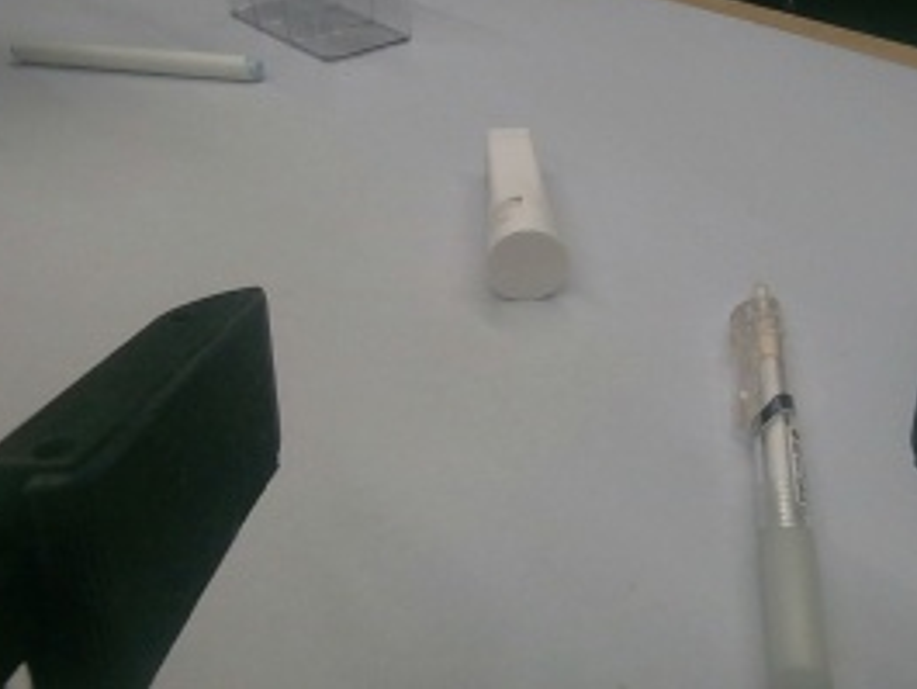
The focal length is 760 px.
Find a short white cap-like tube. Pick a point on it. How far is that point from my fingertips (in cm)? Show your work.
Where the fingertips would meet: at (574, 317), depth ≈ 11.2 cm
Short white cap-like tube: at (524, 254), depth ≈ 23.5 cm
Forward = object depth - fingertip depth = 23.5 - 11.2 = 12.3 cm
Right of the fingertips ≈ -0.6 cm
Down from the fingertips ≈ -1.2 cm
Distance = sqrt(forward^2 + right^2 + down^2) = sqrt(12.3^2 + (-0.6)^2 + (-1.2)^2) = 12.4 cm
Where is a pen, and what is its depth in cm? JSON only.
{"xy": [807, 645], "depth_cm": 14.3}
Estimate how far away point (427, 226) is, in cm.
28.0
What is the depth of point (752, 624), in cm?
15.4
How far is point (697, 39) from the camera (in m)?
0.455
